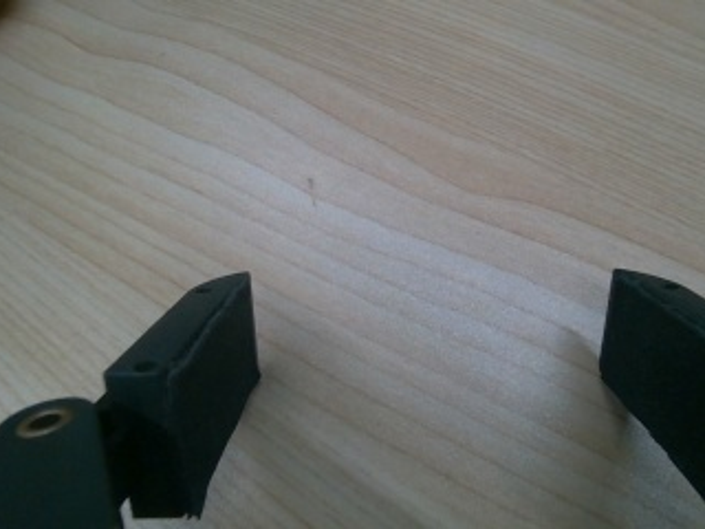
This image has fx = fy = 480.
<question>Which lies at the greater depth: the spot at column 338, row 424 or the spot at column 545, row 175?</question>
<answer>The spot at column 545, row 175 is more distant.</answer>
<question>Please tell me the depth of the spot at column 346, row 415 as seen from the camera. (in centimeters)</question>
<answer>That's 10.1 cm.</answer>
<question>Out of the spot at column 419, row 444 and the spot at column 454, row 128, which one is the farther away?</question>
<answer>That would be the spot at column 454, row 128.</answer>
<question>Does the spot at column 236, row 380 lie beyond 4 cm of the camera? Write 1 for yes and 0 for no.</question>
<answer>1</answer>
